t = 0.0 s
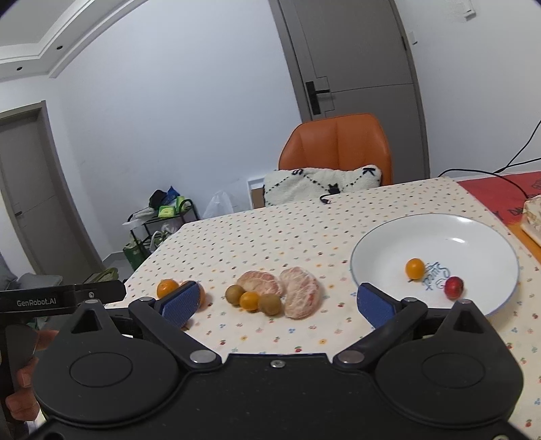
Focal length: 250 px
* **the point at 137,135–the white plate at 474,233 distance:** 2.241m
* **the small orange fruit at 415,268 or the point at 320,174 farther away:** the point at 320,174
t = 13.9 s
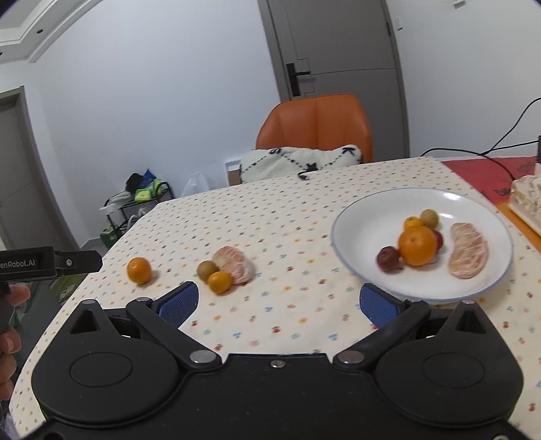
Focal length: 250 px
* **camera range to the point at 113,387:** 0.038m
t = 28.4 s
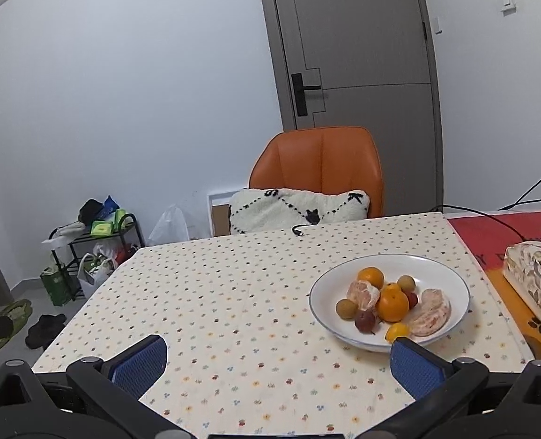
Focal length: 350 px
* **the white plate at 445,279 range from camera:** 0.422m
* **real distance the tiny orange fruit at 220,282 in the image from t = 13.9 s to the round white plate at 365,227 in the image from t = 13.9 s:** 0.182m
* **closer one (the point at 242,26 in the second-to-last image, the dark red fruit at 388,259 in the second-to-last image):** the dark red fruit at 388,259 in the second-to-last image
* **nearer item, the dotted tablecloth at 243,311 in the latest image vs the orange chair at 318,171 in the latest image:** the dotted tablecloth
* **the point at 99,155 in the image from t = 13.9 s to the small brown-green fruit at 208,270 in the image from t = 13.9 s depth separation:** 1.498m
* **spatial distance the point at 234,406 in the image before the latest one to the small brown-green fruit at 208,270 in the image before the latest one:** 0.255m
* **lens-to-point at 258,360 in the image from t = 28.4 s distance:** 0.387m
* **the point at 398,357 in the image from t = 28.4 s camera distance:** 0.117m
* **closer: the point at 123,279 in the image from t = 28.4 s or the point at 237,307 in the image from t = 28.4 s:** the point at 237,307 in the image from t = 28.4 s
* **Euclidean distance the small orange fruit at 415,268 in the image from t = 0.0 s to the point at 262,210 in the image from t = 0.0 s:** 0.415m
